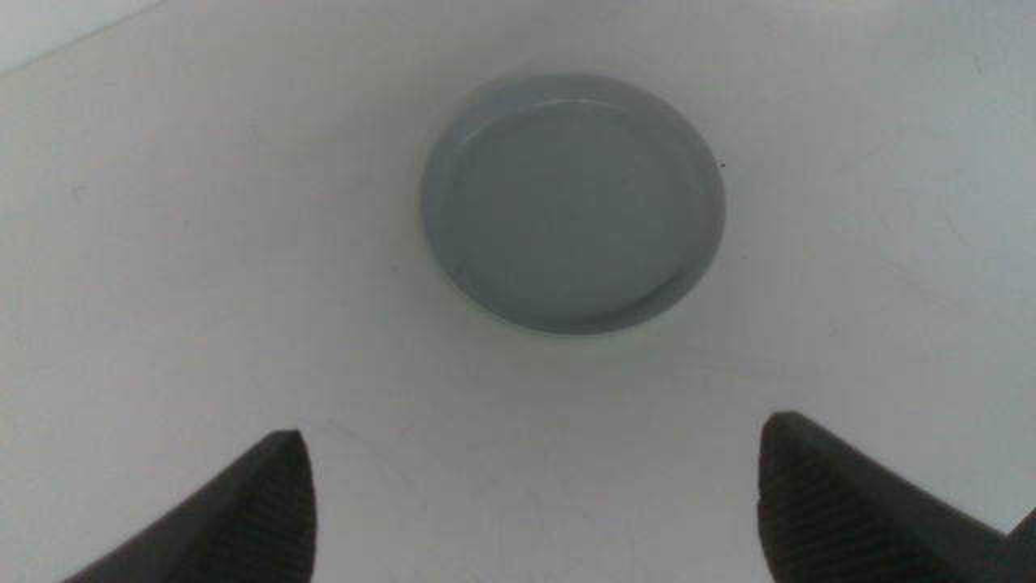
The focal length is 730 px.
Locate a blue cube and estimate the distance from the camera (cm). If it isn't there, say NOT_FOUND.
NOT_FOUND
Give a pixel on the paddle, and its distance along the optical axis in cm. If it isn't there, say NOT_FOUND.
NOT_FOUND
width check, the grey-blue bowl vs 33 centimetres: is it wider
Yes or no? If it isn't there, say NOT_FOUND.
no
